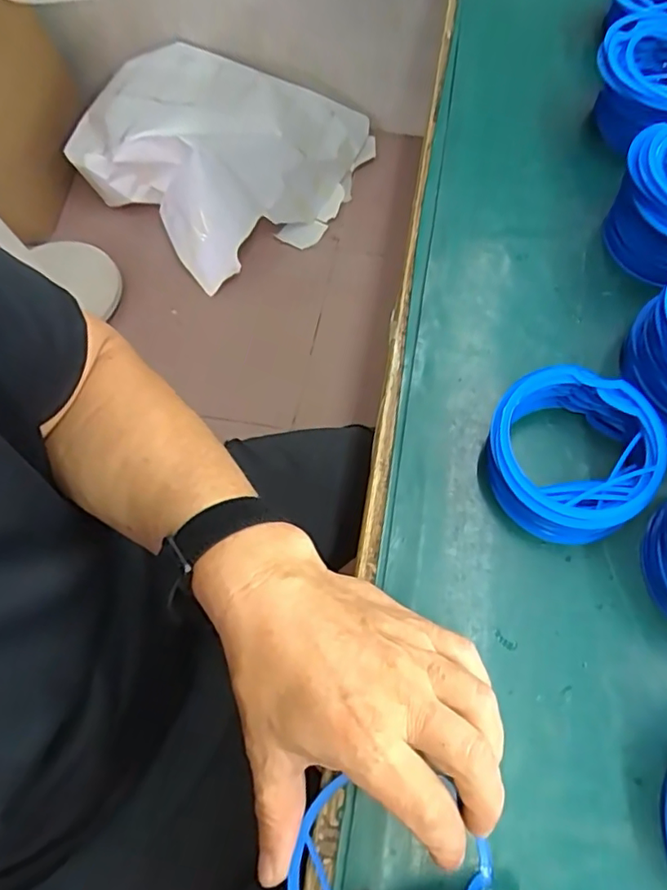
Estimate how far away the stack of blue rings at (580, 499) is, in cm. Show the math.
Opposite edges: (482, 455), (666, 455)
Actual size ≈ 11.1 cm
Size in the image = 666 - 482 = 184 px
Focal length ≈ 560 px
Depth = focal length * actual size / size in the image = 560 * 11.1 / 184 = 33.8 cm
